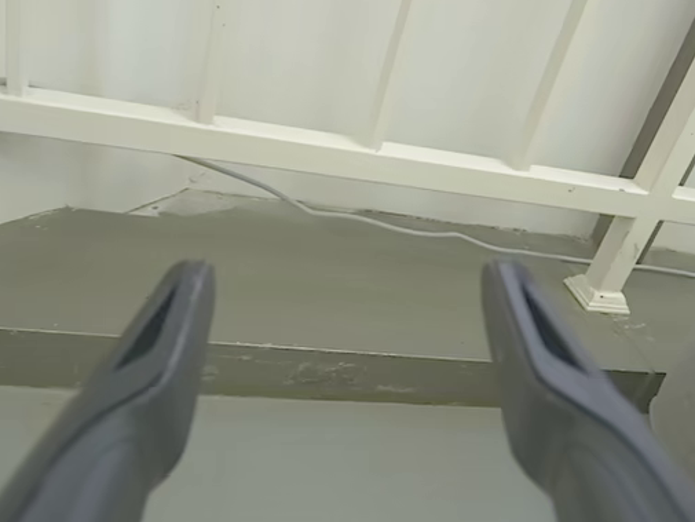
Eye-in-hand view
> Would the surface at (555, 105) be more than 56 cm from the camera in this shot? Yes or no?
Yes.
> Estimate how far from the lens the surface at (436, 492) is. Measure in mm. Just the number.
724
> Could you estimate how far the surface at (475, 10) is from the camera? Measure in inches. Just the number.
39.4
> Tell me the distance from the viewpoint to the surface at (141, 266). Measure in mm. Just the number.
807
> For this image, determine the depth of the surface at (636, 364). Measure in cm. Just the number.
88.7
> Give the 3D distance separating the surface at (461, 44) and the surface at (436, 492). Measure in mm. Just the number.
655
